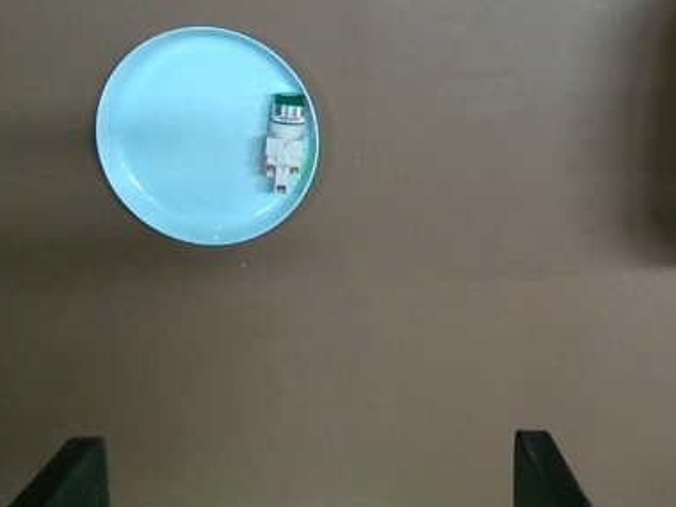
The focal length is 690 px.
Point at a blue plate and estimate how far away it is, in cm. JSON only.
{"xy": [184, 102], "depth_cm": 57.8}
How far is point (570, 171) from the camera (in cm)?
60.1
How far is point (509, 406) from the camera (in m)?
0.665
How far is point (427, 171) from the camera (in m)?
0.600
